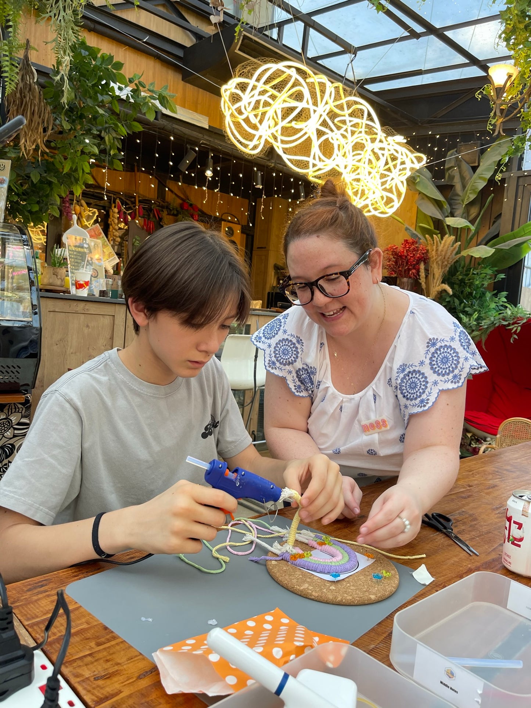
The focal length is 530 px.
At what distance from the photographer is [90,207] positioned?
22.2 feet

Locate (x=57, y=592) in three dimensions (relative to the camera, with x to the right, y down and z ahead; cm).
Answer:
(-26, 30, 67)

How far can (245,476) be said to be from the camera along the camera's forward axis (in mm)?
759

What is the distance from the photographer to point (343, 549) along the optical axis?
92 centimetres

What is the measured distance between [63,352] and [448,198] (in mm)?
3916

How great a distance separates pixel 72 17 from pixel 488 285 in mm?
5036

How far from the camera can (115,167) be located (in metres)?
2.92

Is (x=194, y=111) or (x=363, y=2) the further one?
(x=194, y=111)

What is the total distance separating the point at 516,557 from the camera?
0.90 meters

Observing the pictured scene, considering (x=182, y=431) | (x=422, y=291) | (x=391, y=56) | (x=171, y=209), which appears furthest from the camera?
(x=171, y=209)

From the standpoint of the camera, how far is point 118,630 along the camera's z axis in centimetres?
62

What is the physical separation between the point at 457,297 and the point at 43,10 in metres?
3.70

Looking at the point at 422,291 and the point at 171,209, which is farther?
the point at 171,209

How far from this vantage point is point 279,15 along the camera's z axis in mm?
4617

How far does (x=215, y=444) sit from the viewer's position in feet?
4.29

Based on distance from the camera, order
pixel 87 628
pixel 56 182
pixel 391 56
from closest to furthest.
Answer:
1. pixel 87 628
2. pixel 56 182
3. pixel 391 56

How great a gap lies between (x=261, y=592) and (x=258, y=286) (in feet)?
28.1

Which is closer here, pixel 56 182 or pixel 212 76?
pixel 56 182

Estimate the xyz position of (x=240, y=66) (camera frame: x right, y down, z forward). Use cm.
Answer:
(-19, -213, 390)

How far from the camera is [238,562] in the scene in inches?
33.0

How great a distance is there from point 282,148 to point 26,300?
3018 mm

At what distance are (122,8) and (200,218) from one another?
10.1ft

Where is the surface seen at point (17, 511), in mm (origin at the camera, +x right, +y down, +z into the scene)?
(-404, 257, 858)
